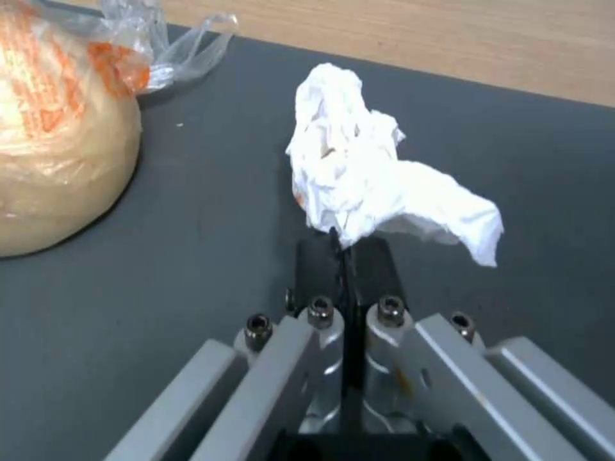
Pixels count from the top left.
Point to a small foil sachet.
not found

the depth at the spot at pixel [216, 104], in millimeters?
180

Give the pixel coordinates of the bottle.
no bottle in view

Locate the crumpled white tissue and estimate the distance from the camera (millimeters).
[358, 172], 123 mm

